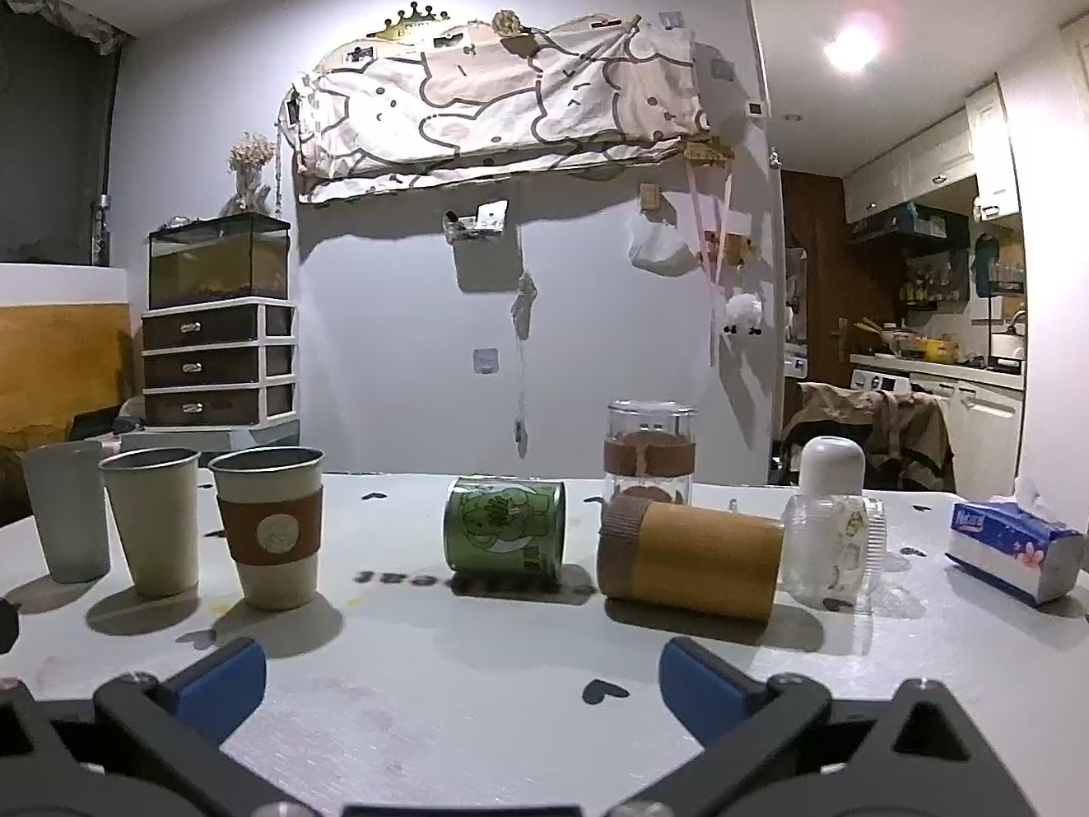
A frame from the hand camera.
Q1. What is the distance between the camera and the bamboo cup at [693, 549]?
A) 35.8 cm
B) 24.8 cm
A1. A) 35.8 cm

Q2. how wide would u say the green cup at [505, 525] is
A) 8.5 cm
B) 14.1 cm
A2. A) 8.5 cm

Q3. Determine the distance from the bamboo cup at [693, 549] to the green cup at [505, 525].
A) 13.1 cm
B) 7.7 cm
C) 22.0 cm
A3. A) 13.1 cm

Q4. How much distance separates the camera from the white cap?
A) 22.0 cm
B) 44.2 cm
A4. B) 44.2 cm

